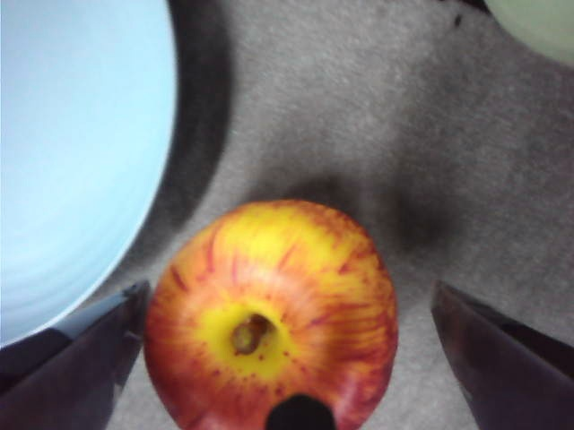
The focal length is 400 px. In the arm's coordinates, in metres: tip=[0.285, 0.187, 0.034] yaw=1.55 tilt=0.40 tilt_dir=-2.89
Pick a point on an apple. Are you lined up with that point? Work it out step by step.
Apple: pixel (273, 313)
Going straight down, the gripper lands at: (293, 291)
Error right in the image ≈ -0.001 m
Error up in the image ≈ 0.001 m
Image right, in the arm's axes = (cos(yaw), sin(yaw)) = (cos(1.55), sin(1.55)) = (0.021, 1.000)
Image up, in the arm's axes = (-sin(yaw), cos(yaw)) = (-1.000, 0.021)
Move = error right × image right + error up × image up = -0.001 × (0.021, 1.000) + 0.001 × (-1.000, 0.021) = (-0.001, -0.001) m
Goal = tip + move = (0.285, 0.187) + (-0.001, -0.001) = (0.284, 0.186) m
Distance to move = √((-0.001)² + (-0.001)²) = 0.001 m
Lined up (within 0.02 m)? 0.001 < 0.02, so yes
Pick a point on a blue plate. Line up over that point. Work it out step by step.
Blue plate: pixel (72, 152)
Going straight down, the gripper lands at: (293, 291)
Error right in the image ≈ -0.094 m
Error up in the image ≈ 0.050 m
Image right, in the arm's axes = (cos(yaw), sin(yaw)) = (cos(1.55), sin(1.55)) = (0.021, 1.000)
Image up, in the arm's axes = (-sin(yaw), cos(yaw)) = (-1.000, 0.021)
Move = error right × image right + error up × image up = -0.094 × (0.021, 1.000) + 0.050 × (-1.000, 0.021) = (-0.052, -0.093) m
Goal = tip + move = (0.285, 0.187) + (-0.052, -0.093) = (0.233, 0.094) m
Distance to move = √((-0.052)² + (-0.093)²) = 0.107 m
Lined up to begin with (within 0.02 m)? 0.107 ≥ 0.02, so no
